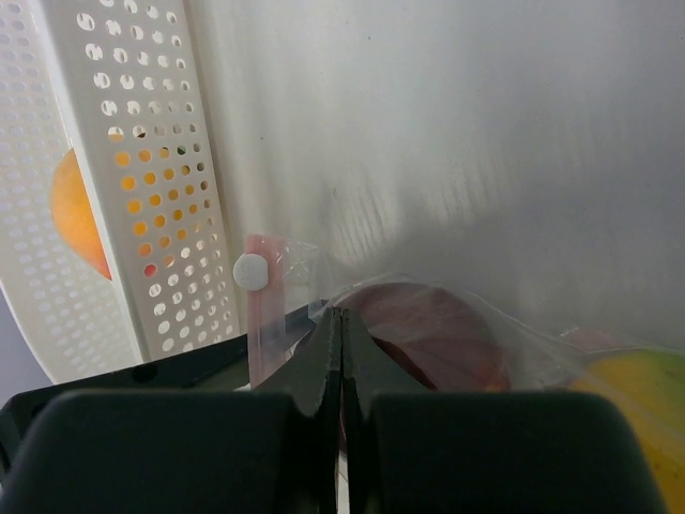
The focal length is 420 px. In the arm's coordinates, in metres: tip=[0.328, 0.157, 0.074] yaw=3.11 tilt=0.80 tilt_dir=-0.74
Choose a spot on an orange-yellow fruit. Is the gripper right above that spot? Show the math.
Orange-yellow fruit: pixel (70, 206)
Going straight down, the gripper lands at: (426, 262)
Offset right in the picture ≈ -0.160 m
Offset up in the picture ≈ 0.021 m
Picture right, in the arm's axes = (cos(yaw), sin(yaw)) = (cos(3.11), sin(3.11)) = (-1.000, 0.032)
Picture up, in the arm's axes = (-sin(yaw), cos(yaw)) = (-0.032, -1.000)
Move = offset right × picture right + offset up × picture up = -0.160 × (-1.000, 0.032) + 0.021 × (-0.032, -1.000) = (0.159, -0.026) m
Goal = tip + move = (0.328, 0.157) + (0.159, -0.026) = (0.487, 0.131) m
Distance to move = √(0.159² + (-0.026)²) = 0.161 m
Lined up (within 0.02 m)? 0.161 ≥ 0.02, so no
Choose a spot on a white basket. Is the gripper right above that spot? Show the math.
White basket: pixel (118, 58)
Going straight down, the gripper lands at: (426, 262)
Offset right in the picture ≈ -0.130 m
Offset up in the picture ≈ 0.090 m
Picture right, in the arm's axes = (cos(yaw), sin(yaw)) = (cos(3.11), sin(3.11)) = (-1.000, 0.032)
Picture up, in the arm's axes = (-sin(yaw), cos(yaw)) = (-0.032, -1.000)
Move = offset right × picture right + offset up × picture up = -0.130 × (-1.000, 0.032) + 0.090 × (-0.032, -1.000) = (0.127, -0.094) m
Goal = tip + move = (0.328, 0.157) + (0.127, -0.094) = (0.455, 0.063) m
Distance to move = √(0.127² + (-0.094)²) = 0.158 m
Lined up (within 0.02 m)? 0.158 ≥ 0.02, so no
